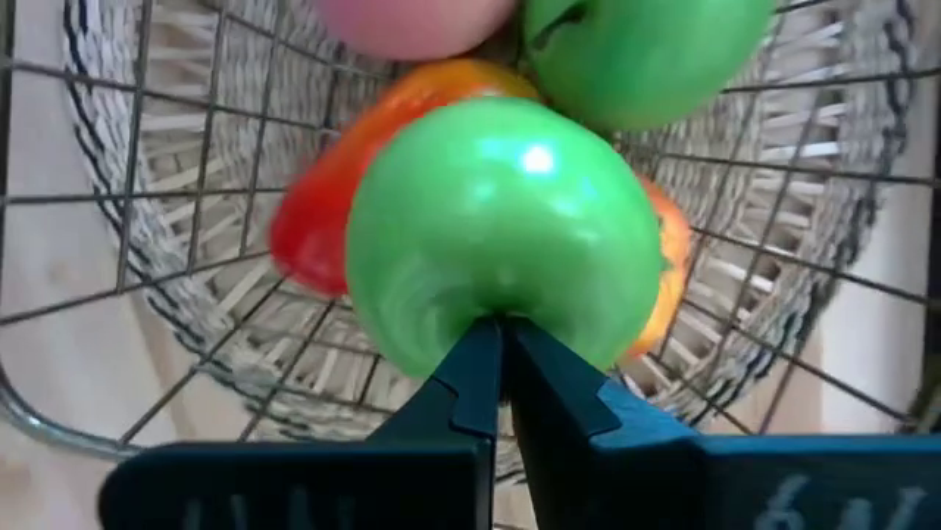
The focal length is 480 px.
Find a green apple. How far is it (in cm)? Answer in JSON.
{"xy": [502, 227], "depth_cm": 10.1}
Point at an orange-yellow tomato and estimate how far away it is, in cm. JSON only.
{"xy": [674, 227], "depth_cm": 18.6}
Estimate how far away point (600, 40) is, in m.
0.154
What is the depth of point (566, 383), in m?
0.073
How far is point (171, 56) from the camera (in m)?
0.216
